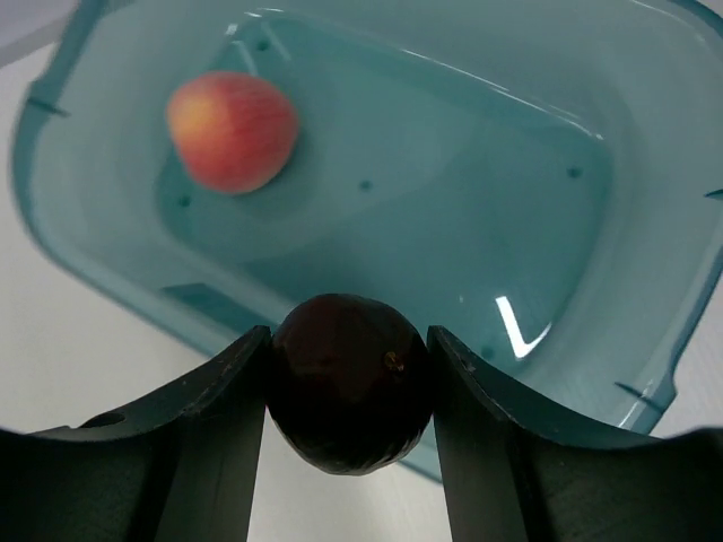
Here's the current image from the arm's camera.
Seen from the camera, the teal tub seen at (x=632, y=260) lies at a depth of 269 millimetres.
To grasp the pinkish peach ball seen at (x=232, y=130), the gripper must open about 73 millimetres.
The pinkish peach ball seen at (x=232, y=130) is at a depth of 243 millimetres.
